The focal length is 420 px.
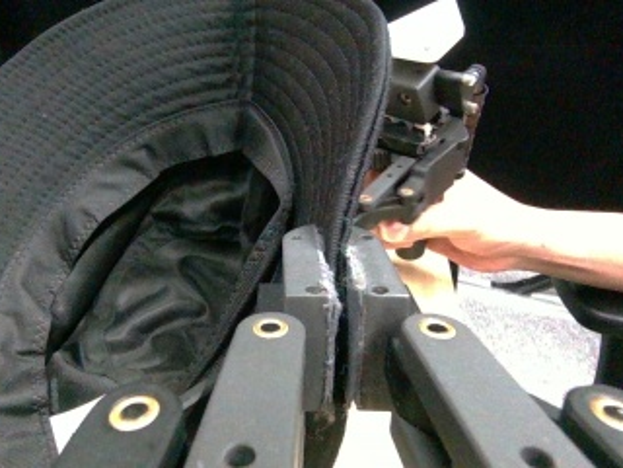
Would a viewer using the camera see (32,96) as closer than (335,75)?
No

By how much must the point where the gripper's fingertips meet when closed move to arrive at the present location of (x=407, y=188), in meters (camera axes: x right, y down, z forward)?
(0.048, -0.032, 0.123)

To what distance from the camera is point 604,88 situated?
853mm

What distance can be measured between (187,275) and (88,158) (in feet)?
0.315

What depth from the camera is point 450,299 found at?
341 millimetres

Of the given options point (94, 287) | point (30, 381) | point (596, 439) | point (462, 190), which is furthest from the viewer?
point (462, 190)

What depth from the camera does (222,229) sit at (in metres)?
0.287

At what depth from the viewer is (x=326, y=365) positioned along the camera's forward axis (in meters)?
0.082

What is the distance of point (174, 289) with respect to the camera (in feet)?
0.906

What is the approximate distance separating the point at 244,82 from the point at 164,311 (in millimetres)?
151

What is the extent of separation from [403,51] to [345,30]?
95mm

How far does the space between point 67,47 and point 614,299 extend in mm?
447

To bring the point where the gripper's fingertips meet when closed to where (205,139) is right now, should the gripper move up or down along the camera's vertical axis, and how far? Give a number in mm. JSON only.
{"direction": "up", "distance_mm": 66}

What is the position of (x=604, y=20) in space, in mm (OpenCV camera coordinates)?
(526, -384, 782)

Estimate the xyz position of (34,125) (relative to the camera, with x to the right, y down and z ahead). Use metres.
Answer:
(-0.157, -0.061, 0.228)

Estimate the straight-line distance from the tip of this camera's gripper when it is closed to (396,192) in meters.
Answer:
0.133

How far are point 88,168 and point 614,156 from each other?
1.039 metres

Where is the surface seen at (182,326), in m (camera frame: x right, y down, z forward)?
(-0.083, 0.059, 0.266)

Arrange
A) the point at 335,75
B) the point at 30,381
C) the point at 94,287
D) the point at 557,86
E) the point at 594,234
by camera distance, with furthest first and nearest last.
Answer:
the point at 557,86 > the point at 594,234 > the point at 94,287 > the point at 30,381 > the point at 335,75

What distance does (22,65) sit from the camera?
0.218 m

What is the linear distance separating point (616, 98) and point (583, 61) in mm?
105

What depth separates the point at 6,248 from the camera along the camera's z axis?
0.226 metres

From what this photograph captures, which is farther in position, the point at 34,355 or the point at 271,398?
the point at 34,355

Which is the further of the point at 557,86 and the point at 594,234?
the point at 557,86

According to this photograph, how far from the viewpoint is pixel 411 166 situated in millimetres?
244

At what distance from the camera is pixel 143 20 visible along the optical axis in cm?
23.2

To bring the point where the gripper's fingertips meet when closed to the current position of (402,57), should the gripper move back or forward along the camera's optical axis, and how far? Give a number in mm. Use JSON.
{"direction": "forward", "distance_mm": 134}
